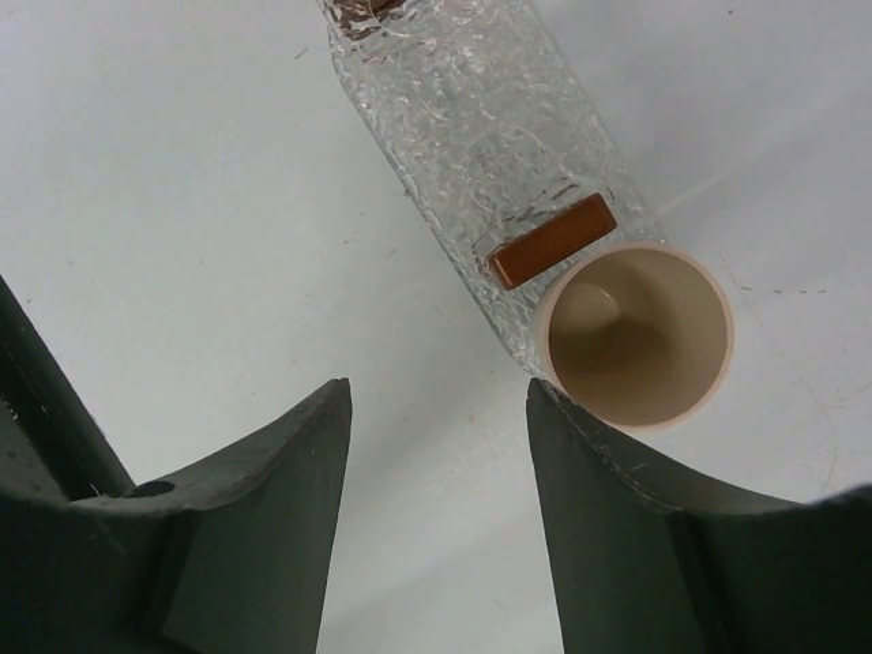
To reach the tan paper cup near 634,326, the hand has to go right.
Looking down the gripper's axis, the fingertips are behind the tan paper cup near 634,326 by 110 mm.
